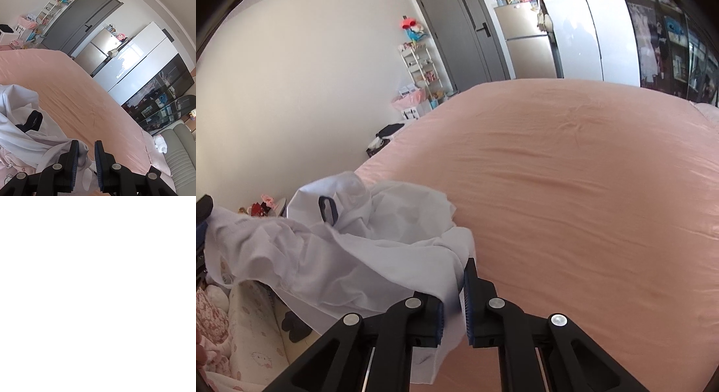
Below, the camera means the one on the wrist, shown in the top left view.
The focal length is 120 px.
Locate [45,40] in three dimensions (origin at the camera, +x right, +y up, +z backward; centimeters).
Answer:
(-118.7, 141.4, -246.7)

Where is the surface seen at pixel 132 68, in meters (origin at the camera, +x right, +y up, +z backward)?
(0.632, 0.546, -2.133)

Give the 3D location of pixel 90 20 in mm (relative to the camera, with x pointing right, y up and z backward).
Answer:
(-110, 1704, -2282)

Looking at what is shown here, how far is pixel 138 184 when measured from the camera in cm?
6.3

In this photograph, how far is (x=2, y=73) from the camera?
419 mm

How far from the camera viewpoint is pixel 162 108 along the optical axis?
92.70 inches

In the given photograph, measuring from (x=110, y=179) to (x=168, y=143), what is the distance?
181.7 centimetres

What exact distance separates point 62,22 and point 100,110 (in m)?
2.417

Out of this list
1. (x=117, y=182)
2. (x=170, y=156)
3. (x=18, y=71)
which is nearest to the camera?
(x=117, y=182)

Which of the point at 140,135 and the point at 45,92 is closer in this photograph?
the point at 45,92

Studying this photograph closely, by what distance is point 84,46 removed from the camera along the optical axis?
239.2 centimetres

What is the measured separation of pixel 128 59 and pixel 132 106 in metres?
0.954

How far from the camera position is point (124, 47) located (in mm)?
2025

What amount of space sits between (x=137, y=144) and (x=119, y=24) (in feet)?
7.375

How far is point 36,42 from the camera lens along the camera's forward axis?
2198 mm

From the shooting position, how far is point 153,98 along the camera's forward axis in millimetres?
2339

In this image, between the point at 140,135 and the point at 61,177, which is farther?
the point at 140,135

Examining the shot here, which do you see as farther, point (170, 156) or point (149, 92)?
point (149, 92)

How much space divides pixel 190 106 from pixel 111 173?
2367mm

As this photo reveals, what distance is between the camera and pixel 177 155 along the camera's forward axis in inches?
47.87

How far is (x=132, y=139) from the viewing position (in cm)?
108.0

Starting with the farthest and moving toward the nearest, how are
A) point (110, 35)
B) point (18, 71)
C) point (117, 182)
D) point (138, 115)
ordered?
point (138, 115) → point (110, 35) → point (18, 71) → point (117, 182)

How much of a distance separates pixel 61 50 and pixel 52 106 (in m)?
2.377
